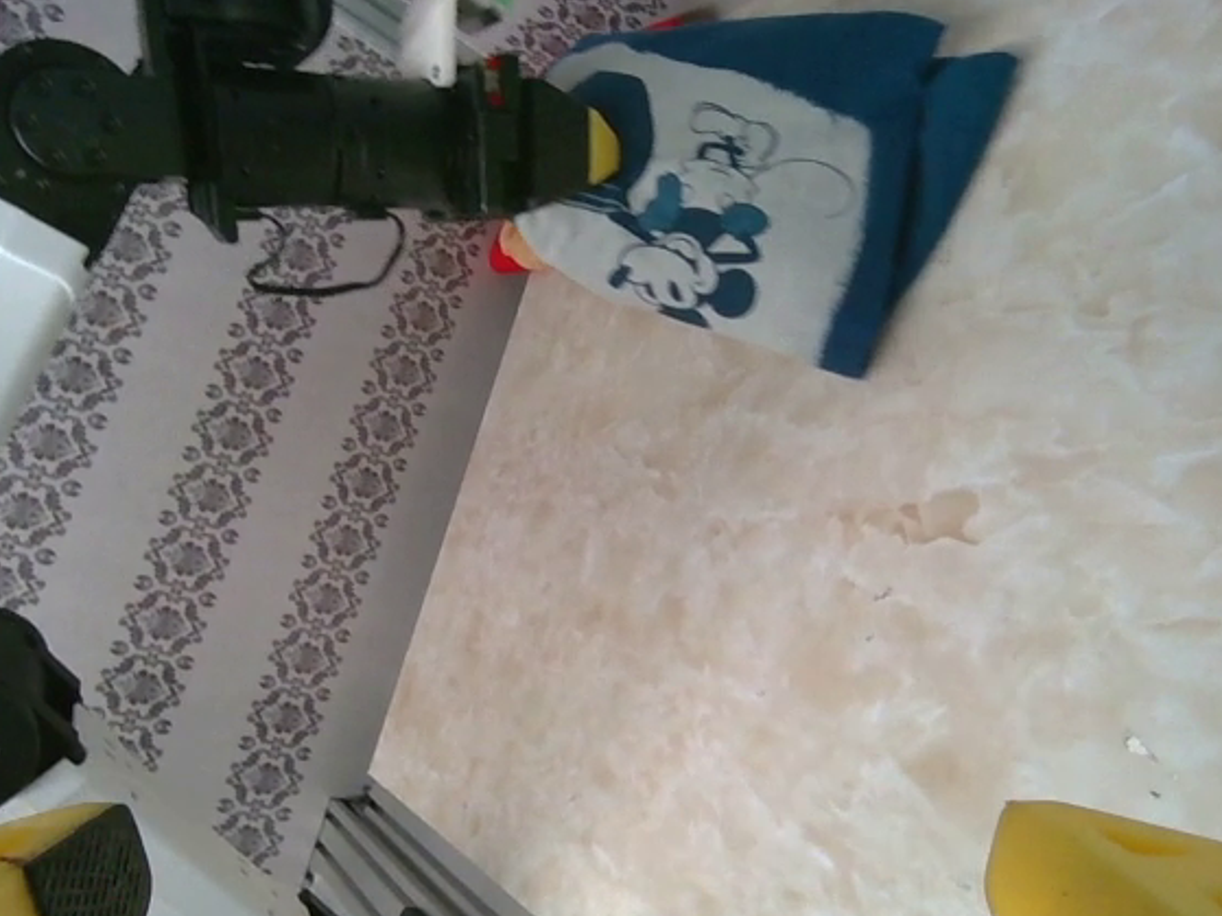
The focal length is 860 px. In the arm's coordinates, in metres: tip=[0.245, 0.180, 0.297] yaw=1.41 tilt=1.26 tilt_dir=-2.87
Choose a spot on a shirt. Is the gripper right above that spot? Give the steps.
Shirt: at (781, 184)
Going straight down, the gripper lands: right of the picture
Offset right in the picture ≈ -0.069 m
Offset up in the picture ≈ 0.370 m
Picture right, in the arm's axes = (cos(yaw), sin(yaw)) = (cos(1.41), sin(1.41)) = (0.160, 0.987)
Picture up, in the arm's axes = (-sin(yaw), cos(yaw)) = (-0.987, 0.160)
Move = offset right * picture right + offset up * picture up = -0.069 * (0.160, 0.987) + 0.370 * (-0.987, 0.160) = (-0.376, -0.009) m
Goal = tip + move = (0.245, 0.180) + (-0.376, -0.009) = (-0.131, 0.171) m
Distance to move = sqrt((-0.376)^2 + (-0.009)^2) = 0.376 m
Lined up (within 0.02 m)? 0.376 >= 0.02, so no
